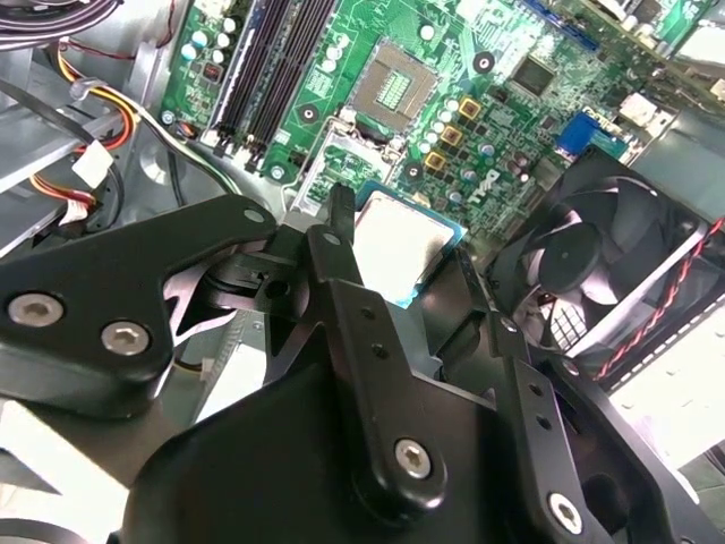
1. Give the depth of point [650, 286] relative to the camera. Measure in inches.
6.5 inches
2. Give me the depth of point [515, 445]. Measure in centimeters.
7.7 centimeters
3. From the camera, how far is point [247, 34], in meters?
0.225 meters
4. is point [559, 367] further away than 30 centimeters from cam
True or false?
false
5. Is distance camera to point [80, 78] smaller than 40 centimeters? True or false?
true
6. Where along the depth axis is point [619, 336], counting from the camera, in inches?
7.0 inches
